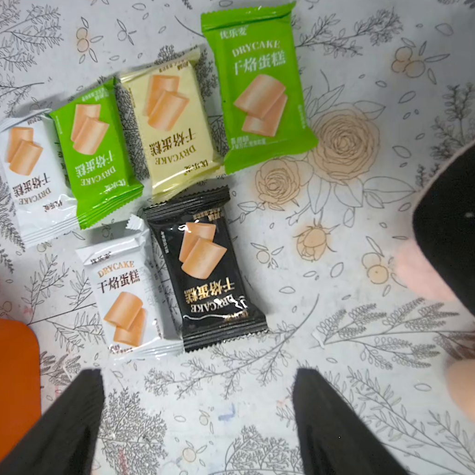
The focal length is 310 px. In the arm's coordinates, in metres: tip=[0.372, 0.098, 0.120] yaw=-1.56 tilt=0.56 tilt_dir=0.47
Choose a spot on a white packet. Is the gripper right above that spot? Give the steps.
White packet: at (136, 317)
Spot straight below the gripper: (240, 307)
Error right in the picture ~ -0.067 m
Error up in the picture ~ -0.011 m
Picture right, in the arm's axes = (cos(yaw), sin(yaw)) = (cos(-1.56), sin(-1.56)) = (0.011, -1.000)
Picture up, in the arm's axes = (-sin(yaw), cos(yaw)) = (1.000, 0.011)
Move = error right * picture right + error up * picture up = -0.067 * (0.011, -1.000) + (-0.011) * (1.000, 0.011) = (-0.012, 0.067) m
Target = tip + move = (0.372, 0.098) + (-0.012, 0.067) = (0.360, 0.165) m
Distance to move = sqrt((-0.012)**2 + 0.067**2) = 0.068 m
Lined up (within 0.02 m)? 0.068 >= 0.02, so no
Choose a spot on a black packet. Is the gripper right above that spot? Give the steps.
Black packet: at (219, 315)
Spot straight below the gripper: (240, 307)
Error right in the picture ~ -0.013 m
Error up in the picture ~ -0.005 m
Picture right, in the arm's axes = (cos(yaw), sin(yaw)) = (cos(-1.56), sin(-1.56)) = (0.011, -1.000)
Picture up, in the arm's axes = (-sin(yaw), cos(yaw)) = (1.000, 0.011)
Move = error right * picture right + error up * picture up = -0.013 * (0.011, -1.000) + (-0.005) * (1.000, 0.011) = (-0.005, 0.013) m
Target = tip + move = (0.372, 0.098) + (-0.005, 0.013) = (0.367, 0.111) m
Distance to move = sqrt((-0.005)**2 + 0.013**2) = 0.014 m
Lined up (within 0.02 m)? 0.014 < 0.02, so yes
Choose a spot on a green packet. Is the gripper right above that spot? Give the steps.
Green packet: at (250, 38)
Spot straight below the gripper: (240, 307)
Error right in the picture ~ 0.006 m
Error up in the picture ~ 0.142 m
Picture right, in the arm's axes = (cos(yaw), sin(yaw)) = (cos(-1.56), sin(-1.56)) = (0.011, -1.000)
Picture up, in the arm's axes = (-sin(yaw), cos(yaw)) = (1.000, 0.011)
Move = error right * picture right + error up * picture up = 0.006 * (0.011, -1.000) + 0.142 * (1.000, 0.011) = (0.142, -0.004) m
Target = tip + move = (0.372, 0.098) + (0.142, -0.004) = (0.514, 0.094) m
Distance to move = sqrt(0.142**2 + (-0.004)**2) = 0.142 m
Lined up (within 0.02 m)? 0.142 >= 0.02, so no
